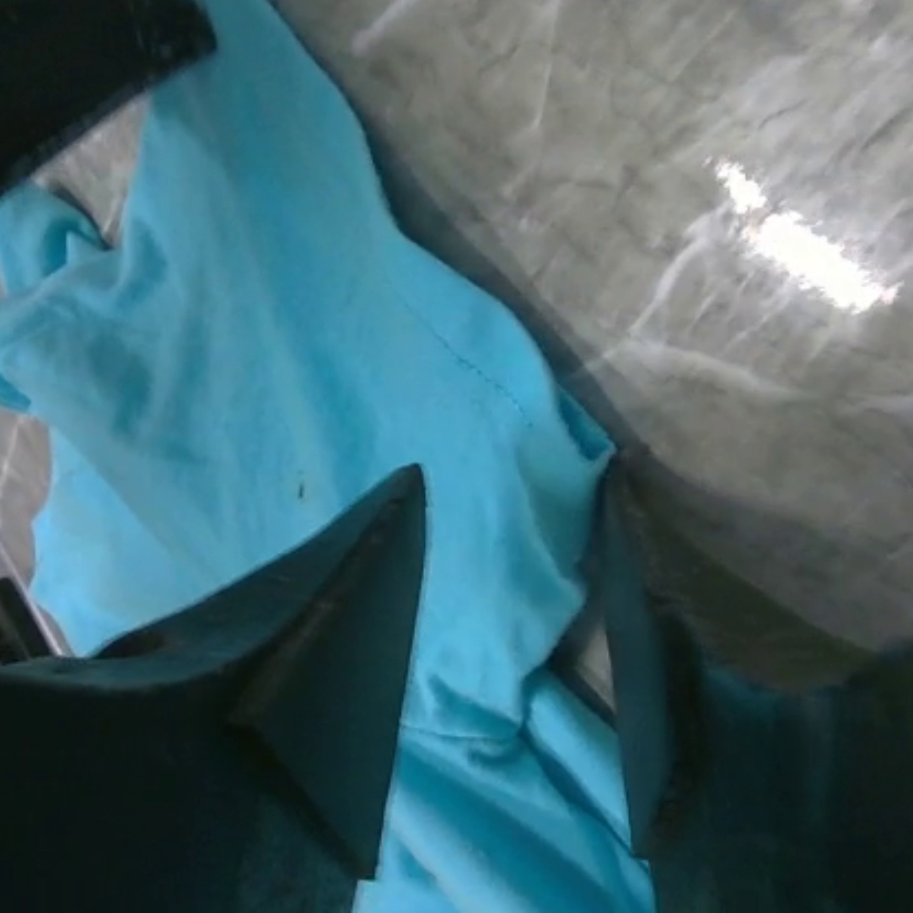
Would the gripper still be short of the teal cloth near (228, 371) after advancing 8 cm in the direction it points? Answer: no
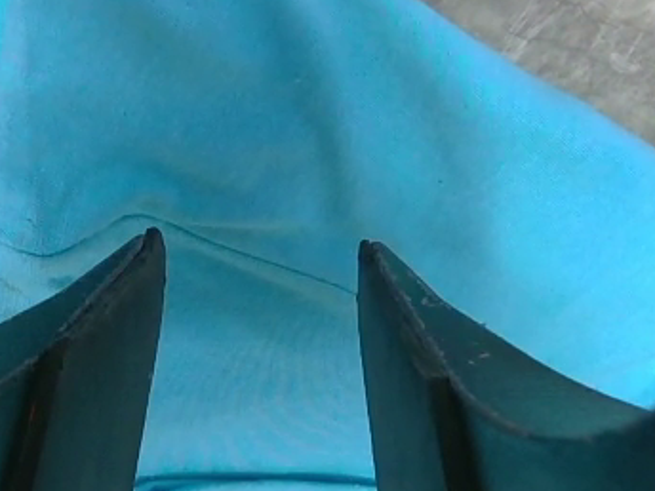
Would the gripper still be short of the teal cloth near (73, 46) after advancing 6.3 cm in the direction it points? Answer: no
